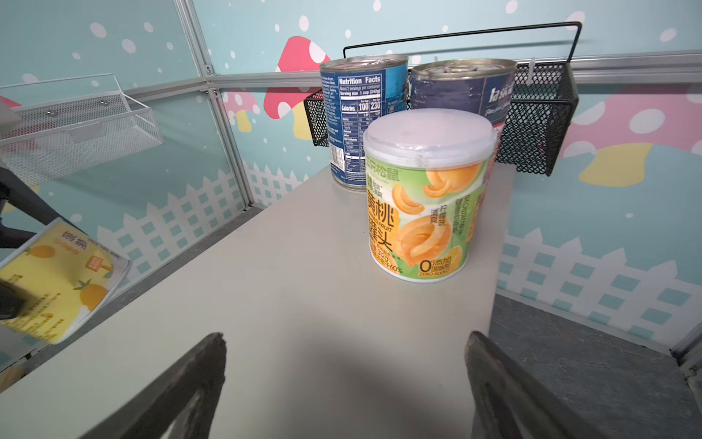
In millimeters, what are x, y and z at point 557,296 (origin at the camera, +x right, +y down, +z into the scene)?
(457, 175, 528)

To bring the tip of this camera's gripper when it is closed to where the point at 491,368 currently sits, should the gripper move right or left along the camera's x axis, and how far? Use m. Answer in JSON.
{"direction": "right", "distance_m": 0.048}

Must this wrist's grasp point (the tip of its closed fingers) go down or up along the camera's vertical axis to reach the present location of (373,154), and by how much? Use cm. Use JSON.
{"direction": "up", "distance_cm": 8.0}

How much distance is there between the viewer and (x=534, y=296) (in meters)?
0.555

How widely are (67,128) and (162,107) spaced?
0.286 meters

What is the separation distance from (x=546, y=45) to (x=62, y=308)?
62.3 centimetres

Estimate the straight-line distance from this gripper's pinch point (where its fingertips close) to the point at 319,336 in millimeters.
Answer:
51

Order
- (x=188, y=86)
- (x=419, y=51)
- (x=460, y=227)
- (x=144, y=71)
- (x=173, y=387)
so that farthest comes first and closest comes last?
(x=188, y=86) → (x=144, y=71) → (x=419, y=51) → (x=460, y=227) → (x=173, y=387)

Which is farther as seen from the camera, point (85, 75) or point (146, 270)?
point (146, 270)

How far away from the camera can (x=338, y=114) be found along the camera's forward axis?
23.2 centimetres

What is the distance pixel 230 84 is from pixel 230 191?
37.5 centimetres

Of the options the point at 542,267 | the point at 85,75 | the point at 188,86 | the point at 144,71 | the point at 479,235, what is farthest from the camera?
the point at 188,86

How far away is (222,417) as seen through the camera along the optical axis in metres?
0.112

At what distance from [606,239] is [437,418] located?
1.758 ft

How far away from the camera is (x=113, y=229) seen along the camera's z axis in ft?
2.211

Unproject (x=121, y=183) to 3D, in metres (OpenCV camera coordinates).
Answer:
(-0.609, -0.067, 0.668)

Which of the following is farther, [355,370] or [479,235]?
[479,235]

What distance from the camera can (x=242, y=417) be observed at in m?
0.112

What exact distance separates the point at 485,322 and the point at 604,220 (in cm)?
46.7

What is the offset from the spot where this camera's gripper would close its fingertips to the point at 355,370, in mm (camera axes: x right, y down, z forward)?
(6, 26, 30)

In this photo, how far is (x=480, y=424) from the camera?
4.52 inches

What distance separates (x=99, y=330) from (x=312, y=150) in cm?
61.5

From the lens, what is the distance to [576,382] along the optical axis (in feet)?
1.345

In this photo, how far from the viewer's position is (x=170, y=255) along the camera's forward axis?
81.8 centimetres

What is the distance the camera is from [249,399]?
0.117m

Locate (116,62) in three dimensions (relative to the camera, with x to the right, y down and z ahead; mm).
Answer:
(-568, -342, 610)

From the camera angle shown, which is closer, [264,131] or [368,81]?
[368,81]
